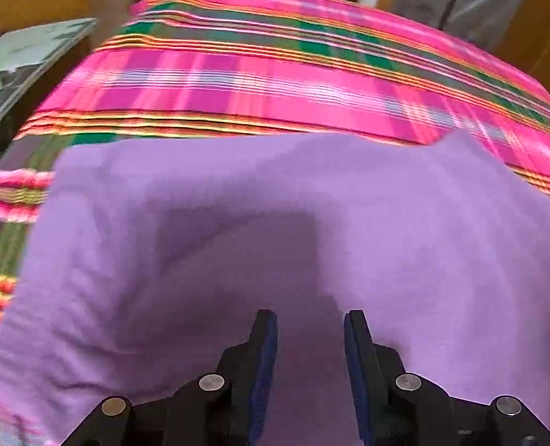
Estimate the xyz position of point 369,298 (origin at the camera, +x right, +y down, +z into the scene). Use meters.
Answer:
(0.046, 0.037, 0.154)

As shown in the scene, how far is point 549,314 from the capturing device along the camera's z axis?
6.21 inches

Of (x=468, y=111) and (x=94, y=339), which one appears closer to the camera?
(x=94, y=339)

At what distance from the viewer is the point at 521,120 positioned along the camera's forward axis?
0.343 meters

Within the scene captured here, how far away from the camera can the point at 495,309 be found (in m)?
0.156

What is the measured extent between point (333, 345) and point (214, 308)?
5.5 centimetres

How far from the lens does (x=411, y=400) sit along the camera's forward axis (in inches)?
2.60

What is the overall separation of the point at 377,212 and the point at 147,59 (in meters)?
0.255

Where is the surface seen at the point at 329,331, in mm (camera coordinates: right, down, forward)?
(24, 49, 143)

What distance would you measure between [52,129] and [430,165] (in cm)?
28.7

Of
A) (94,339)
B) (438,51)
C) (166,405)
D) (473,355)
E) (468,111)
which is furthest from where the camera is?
(438,51)

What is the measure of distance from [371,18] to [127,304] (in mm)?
539

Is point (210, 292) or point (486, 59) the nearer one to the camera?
point (210, 292)

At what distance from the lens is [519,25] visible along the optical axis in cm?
116.2

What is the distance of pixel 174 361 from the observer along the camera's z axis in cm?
12.3

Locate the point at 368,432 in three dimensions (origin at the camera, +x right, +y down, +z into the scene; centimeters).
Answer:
(2.1, 5.0, 6.5)

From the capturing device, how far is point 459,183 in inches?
8.35

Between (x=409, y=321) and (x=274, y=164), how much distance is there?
0.110 m

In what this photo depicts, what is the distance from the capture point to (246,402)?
7.5 centimetres

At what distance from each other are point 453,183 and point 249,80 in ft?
0.619

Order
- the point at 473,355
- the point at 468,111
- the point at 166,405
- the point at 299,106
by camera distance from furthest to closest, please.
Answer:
the point at 468,111, the point at 299,106, the point at 473,355, the point at 166,405

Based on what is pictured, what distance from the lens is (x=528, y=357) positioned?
13.9 cm

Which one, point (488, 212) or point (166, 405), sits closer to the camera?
point (166, 405)
